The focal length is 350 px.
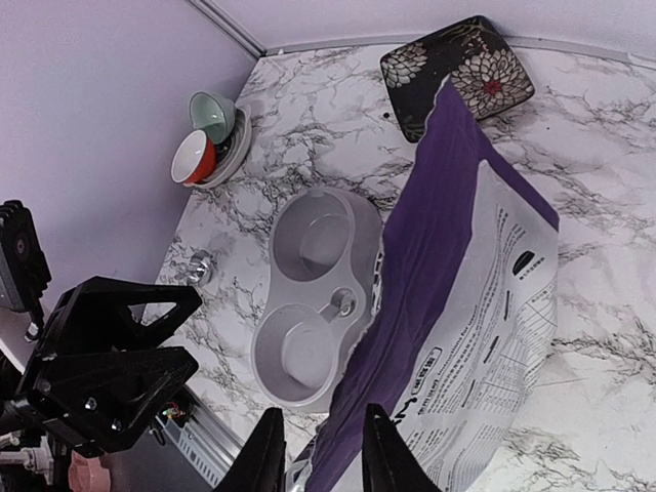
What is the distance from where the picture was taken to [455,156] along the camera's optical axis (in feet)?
0.409

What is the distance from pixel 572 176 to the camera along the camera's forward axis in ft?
1.093

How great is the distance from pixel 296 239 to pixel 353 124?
204 mm

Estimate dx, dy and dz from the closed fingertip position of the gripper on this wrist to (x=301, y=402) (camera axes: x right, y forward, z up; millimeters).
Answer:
(-22, 298, -137)

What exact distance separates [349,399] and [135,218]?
0.743 m

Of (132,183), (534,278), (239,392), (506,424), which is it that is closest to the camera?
(534,278)

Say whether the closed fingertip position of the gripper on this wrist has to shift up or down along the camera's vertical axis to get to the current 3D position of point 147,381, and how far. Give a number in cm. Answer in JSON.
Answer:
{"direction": "down", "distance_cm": 2.4}

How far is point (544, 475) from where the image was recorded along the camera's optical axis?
0.259 m

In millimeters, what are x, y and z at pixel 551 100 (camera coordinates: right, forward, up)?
(303, 366, 185)

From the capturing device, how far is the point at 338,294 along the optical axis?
413mm

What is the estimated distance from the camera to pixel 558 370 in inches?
11.46

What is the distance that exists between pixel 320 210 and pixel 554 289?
352 mm

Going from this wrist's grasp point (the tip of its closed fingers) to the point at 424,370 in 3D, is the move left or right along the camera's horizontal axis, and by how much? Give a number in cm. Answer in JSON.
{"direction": "right", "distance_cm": 4.5}

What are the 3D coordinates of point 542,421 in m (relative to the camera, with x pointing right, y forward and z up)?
(0.231, 0.282, -0.185)

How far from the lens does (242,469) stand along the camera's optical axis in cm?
6.2

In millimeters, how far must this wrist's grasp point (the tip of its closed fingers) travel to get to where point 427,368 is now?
70

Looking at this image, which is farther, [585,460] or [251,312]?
[251,312]

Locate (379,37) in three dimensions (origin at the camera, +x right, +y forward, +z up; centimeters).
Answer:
(11.2, 57.3, 38.0)

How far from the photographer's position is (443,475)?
0.200 metres

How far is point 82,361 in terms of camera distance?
0.457 feet

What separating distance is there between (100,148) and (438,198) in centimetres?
71.4

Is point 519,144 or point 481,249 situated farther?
point 519,144

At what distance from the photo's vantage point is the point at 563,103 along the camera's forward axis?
0.356 meters

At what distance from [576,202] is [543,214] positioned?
0.718 ft

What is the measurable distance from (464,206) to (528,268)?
0.299 ft

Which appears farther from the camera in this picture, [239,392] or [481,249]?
[239,392]

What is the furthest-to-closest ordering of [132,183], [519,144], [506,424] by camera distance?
[132,183] > [519,144] > [506,424]
